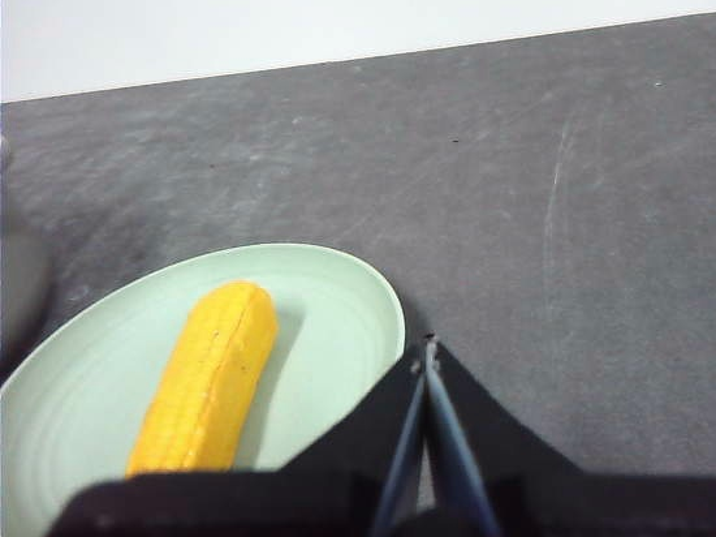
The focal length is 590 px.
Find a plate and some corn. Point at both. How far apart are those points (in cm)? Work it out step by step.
Plate: at (353, 310), depth: about 32.6 cm
Corn: at (210, 376), depth: about 25.6 cm
Offset in the image plane: about 5.7 cm
Depth offset = 32.6 - 25.6 = 7.0 cm
Distance = sqrt(offset in the image plane^2 + depth offset^2) = sqrt(5.7^2 + 7.0^2) = 9.0 cm
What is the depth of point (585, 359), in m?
0.285
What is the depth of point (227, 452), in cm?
24.9
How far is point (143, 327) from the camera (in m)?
0.342
